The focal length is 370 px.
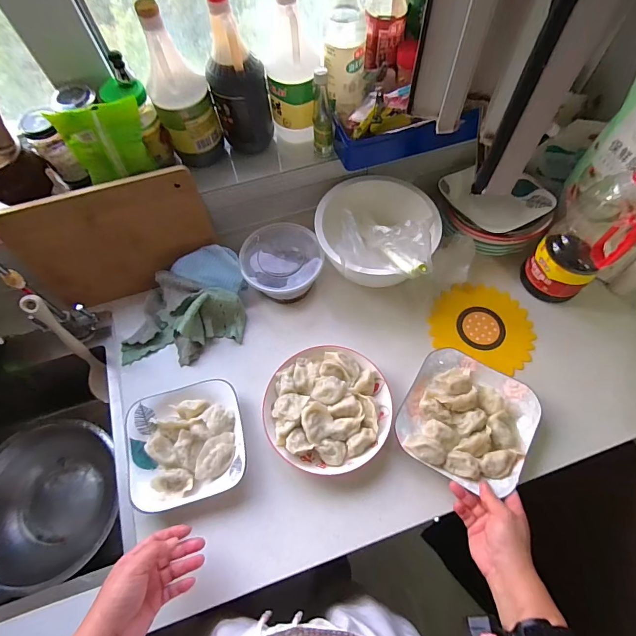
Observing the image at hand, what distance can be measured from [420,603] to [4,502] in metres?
1.111

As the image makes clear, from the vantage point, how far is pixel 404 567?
113.1cm

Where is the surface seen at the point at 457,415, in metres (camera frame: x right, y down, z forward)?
(0.219, 0.154, 0.562)

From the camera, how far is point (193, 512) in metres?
0.528

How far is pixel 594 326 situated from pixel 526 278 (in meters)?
0.151

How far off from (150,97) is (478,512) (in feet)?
2.502

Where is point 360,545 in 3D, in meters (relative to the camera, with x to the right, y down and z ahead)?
(0.061, 0.330, 0.515)

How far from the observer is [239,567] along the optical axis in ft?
1.650

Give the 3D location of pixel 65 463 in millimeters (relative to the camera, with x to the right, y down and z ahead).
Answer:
(-515, 298, 757)

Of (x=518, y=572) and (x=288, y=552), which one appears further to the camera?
(x=288, y=552)

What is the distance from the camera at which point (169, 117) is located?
1.877 ft

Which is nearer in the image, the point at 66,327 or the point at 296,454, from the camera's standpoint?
the point at 296,454

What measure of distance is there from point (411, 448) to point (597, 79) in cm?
71.3

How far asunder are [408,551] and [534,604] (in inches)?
35.51

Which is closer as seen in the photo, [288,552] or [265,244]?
[288,552]

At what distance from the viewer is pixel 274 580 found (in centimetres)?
50.0

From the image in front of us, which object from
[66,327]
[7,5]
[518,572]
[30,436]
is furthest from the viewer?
[30,436]

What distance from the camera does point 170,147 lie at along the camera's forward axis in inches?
24.79

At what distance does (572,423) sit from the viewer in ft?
2.051

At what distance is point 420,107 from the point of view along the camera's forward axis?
7.81 inches

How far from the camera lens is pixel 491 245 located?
0.677 metres

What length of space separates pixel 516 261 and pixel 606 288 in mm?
170

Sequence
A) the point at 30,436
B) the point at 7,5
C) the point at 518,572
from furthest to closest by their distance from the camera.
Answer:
the point at 30,436, the point at 7,5, the point at 518,572
